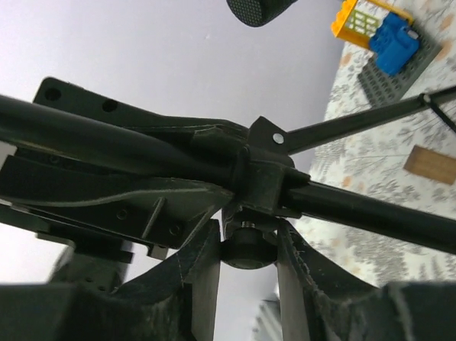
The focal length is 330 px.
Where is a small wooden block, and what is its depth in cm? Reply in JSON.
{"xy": [428, 164], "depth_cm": 34.7}
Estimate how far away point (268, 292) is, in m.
0.787
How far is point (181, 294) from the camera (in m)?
0.070
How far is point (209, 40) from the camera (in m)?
0.669
